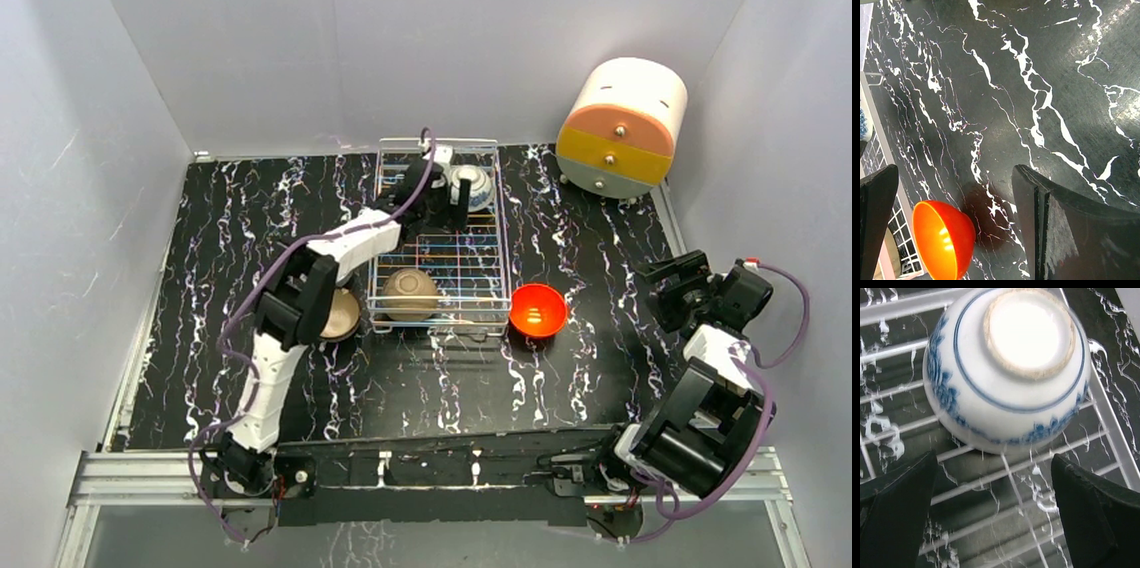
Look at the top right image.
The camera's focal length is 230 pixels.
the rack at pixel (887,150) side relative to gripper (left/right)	Left.
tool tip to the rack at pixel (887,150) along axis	165 millimeters.
